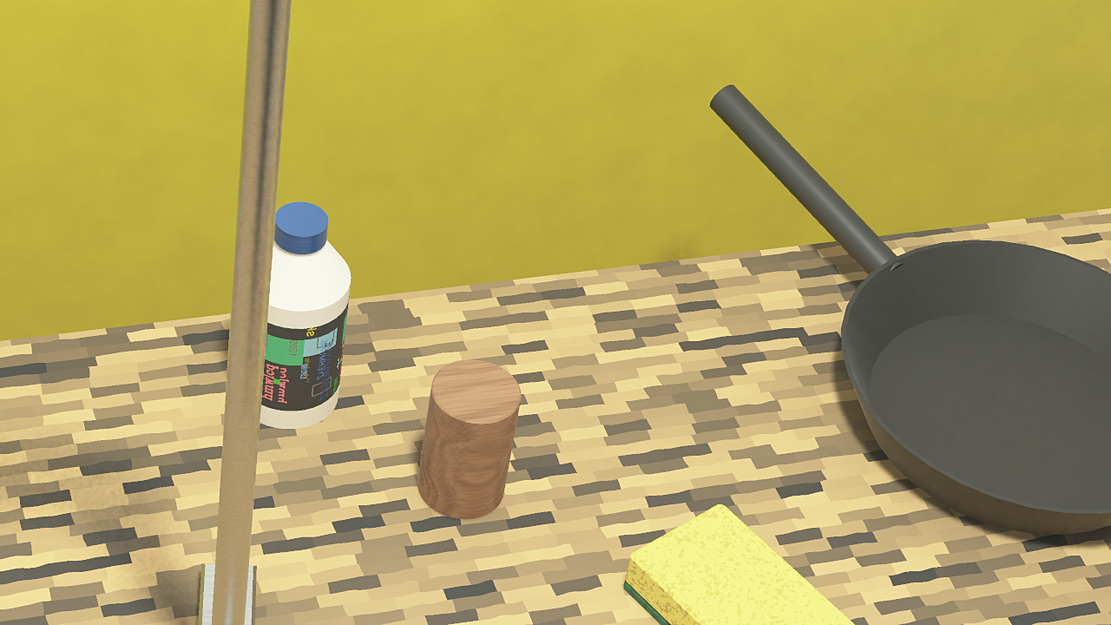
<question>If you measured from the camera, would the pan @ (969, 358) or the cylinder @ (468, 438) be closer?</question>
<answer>cylinder</answer>
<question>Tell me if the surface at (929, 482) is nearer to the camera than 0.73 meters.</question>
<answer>nope</answer>
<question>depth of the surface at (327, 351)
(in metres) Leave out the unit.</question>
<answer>1.35</answer>
